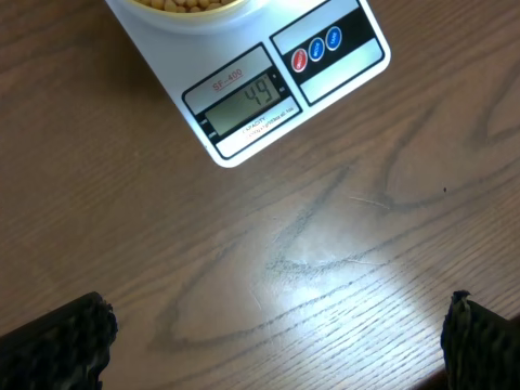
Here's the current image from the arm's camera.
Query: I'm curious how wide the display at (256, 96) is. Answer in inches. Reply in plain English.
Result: The real-world width of the display at (256, 96) is close to 0.8 inches.
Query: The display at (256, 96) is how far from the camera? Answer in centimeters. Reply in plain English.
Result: The estimated depth of the display at (256, 96) from the camera is 24.9 centimeters.
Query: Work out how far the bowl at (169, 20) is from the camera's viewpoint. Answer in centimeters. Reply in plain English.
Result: In camera coordinates, the bowl at (169, 20) has a depth of 20.1 centimeters.
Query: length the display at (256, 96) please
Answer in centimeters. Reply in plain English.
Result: The actual length of the display at (256, 96) is close to 5.0 centimeters.
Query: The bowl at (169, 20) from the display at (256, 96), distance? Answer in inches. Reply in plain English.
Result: The segment joining the bowl at (169, 20) and the display at (256, 96) has a length of 2.9 inches.
